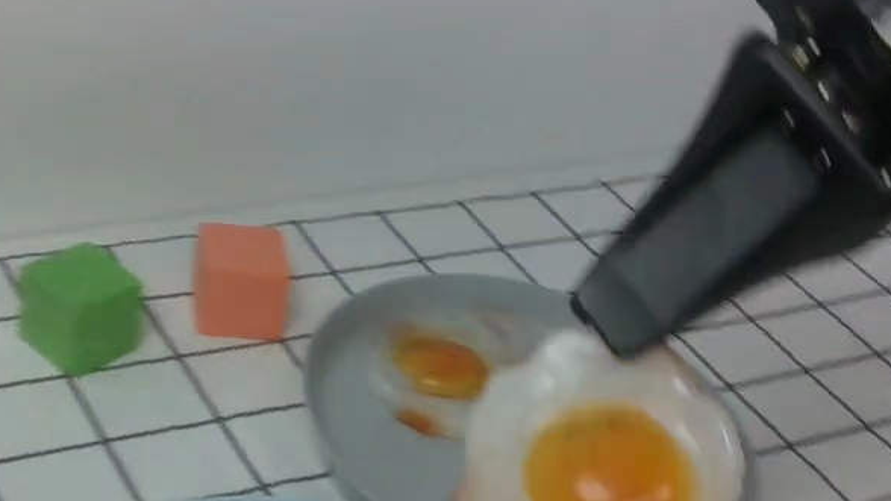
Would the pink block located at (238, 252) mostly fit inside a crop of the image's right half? no
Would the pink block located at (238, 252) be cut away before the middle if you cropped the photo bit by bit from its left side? yes
